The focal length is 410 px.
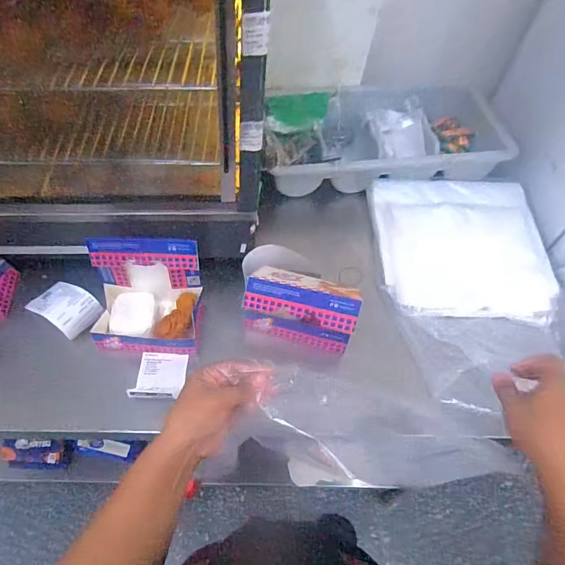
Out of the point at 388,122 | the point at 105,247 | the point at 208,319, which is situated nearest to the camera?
the point at 105,247

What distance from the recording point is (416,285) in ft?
2.608

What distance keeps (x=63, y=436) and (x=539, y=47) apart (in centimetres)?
148.2

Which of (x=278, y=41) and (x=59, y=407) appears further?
(x=278, y=41)

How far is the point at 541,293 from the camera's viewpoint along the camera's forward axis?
77.6 cm

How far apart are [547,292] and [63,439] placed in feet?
3.930

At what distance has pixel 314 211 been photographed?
956 millimetres

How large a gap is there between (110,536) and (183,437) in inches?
4.20

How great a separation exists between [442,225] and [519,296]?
0.179 meters

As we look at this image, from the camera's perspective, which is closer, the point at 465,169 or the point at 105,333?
the point at 105,333

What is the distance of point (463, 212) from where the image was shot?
2.729ft

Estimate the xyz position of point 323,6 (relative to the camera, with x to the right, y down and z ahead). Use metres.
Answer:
(0.080, -0.610, 1.049)

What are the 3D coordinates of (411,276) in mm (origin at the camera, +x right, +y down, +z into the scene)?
(227, -4, 799)

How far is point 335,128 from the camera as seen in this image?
1053mm

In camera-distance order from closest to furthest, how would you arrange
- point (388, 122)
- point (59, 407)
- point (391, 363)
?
point (391, 363), point (59, 407), point (388, 122)

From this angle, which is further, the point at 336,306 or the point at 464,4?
the point at 464,4

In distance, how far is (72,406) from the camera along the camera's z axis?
99.7 centimetres

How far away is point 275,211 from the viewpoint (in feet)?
3.077

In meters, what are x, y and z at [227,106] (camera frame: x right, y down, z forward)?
(-0.074, -0.219, 0.555)

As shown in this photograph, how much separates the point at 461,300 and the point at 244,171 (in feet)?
1.432

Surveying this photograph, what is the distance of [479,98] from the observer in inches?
42.42

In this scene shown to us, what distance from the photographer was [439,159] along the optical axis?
3.162ft

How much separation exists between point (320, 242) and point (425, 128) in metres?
0.375
